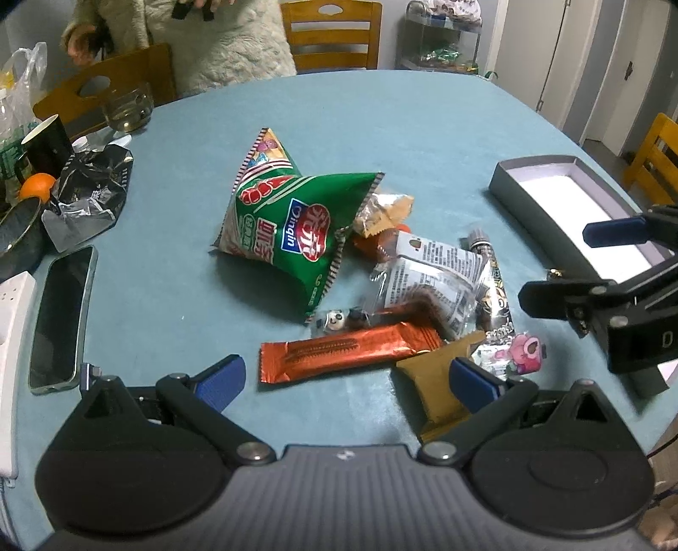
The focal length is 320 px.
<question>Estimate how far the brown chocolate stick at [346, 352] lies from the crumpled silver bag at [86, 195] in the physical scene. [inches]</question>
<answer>13.2 in</answer>
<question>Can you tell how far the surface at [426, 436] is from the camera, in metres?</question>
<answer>0.176 m</answer>
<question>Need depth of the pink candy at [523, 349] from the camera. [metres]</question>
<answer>0.203 m</answer>
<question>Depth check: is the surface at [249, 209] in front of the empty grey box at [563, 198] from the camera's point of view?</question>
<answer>Yes</answer>
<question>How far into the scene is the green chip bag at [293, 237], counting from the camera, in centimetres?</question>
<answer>19.5 cm</answer>
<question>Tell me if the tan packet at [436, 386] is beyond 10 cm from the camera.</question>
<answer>Yes</answer>
